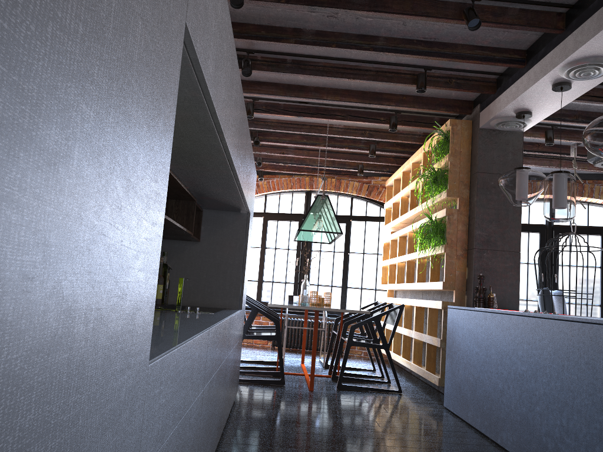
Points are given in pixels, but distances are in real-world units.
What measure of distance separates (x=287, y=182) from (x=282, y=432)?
5.27m

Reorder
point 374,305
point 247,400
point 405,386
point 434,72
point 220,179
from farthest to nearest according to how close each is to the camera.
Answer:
point 374,305
point 405,386
point 434,72
point 247,400
point 220,179

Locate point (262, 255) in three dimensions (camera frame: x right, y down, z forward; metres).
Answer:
(-0.60, 0.41, 8.16)

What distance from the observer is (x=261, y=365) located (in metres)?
5.94

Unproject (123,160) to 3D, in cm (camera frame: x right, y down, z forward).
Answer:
(-26, -10, 76)

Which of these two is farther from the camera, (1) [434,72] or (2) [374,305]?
(2) [374,305]

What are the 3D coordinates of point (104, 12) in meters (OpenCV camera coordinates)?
(-0.24, -0.27, 0.64)

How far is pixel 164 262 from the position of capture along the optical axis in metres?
3.68

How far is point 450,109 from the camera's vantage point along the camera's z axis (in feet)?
15.7

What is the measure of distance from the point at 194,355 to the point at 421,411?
9.87 feet

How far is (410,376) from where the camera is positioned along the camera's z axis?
5.91 metres

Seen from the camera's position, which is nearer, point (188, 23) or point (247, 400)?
point (188, 23)

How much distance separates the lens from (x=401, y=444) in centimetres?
313

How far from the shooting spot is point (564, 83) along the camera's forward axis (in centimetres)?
355

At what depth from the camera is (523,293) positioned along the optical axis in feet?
137

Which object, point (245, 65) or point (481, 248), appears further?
point (481, 248)

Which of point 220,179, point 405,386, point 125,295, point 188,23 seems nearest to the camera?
point 125,295

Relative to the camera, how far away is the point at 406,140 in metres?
5.81

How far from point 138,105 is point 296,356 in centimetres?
646

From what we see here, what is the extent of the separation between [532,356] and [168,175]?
256 cm

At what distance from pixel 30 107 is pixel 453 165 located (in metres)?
4.56

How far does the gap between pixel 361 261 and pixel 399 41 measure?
137ft

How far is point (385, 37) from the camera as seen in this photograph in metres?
3.75
